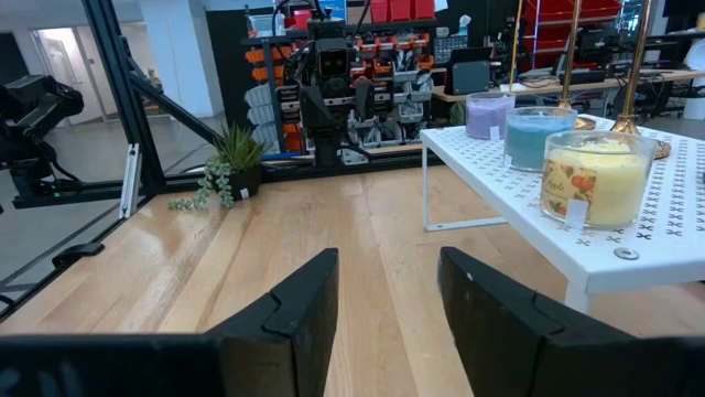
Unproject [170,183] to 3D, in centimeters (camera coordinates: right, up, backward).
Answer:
(-37.4, 3.6, -72.1)

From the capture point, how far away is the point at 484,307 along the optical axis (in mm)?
76

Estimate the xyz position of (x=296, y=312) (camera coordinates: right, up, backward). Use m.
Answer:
(-0.010, -0.020, -0.065)

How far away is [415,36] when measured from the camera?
2076mm

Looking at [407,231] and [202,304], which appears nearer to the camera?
[202,304]

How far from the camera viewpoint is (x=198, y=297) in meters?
0.393

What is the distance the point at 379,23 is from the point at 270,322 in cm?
221.4

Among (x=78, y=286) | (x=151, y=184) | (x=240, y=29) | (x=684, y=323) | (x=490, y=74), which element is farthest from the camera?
(x=240, y=29)

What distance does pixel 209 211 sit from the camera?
2.035ft

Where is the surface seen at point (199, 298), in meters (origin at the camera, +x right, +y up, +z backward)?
(-0.170, -0.107, -0.391)

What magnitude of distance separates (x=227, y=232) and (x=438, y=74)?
207.2 centimetres

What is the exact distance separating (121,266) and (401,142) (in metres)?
1.961

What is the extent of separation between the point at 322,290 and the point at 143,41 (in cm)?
473.9

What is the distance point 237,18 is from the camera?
3064mm

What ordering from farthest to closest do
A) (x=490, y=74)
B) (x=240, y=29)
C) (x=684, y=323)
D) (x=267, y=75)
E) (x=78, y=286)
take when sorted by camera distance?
(x=240, y=29), (x=267, y=75), (x=490, y=74), (x=78, y=286), (x=684, y=323)

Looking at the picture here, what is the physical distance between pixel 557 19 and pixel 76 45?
4891 millimetres

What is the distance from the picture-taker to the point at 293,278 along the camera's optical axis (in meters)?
0.082

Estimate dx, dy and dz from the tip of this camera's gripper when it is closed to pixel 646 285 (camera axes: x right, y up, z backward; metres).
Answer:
(0.126, -0.021, -0.056)

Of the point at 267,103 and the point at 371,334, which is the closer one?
the point at 371,334

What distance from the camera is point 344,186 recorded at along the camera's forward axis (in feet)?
2.206

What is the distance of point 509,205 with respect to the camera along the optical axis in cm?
22.6

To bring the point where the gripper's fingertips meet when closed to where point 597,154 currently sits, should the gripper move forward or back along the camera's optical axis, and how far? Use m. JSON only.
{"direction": "forward", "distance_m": 0.073}

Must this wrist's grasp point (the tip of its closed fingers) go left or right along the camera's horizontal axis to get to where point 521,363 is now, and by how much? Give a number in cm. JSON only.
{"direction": "right", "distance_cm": 1.9}

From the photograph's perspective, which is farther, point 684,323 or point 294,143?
point 294,143

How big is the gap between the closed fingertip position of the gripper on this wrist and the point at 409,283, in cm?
28.8

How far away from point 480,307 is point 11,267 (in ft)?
10.040

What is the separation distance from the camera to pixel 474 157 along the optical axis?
32.3 centimetres
